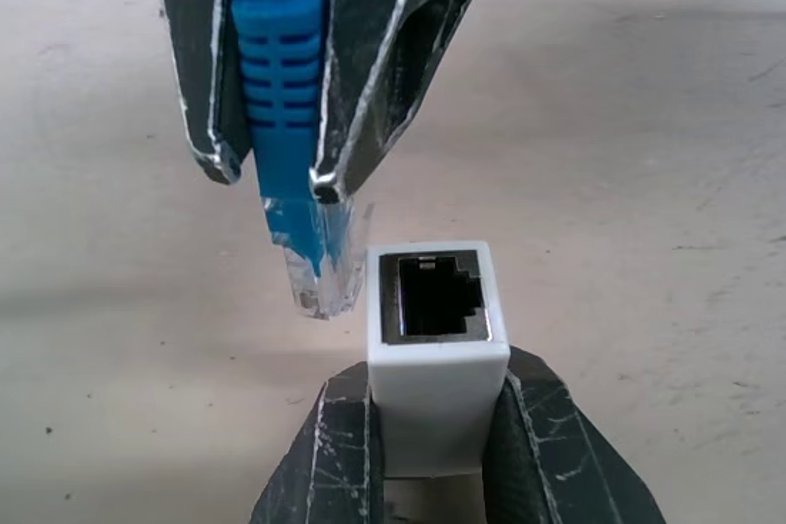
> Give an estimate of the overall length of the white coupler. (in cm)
Around 3.6 centimeters.
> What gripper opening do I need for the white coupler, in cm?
Around 1.8 centimeters.
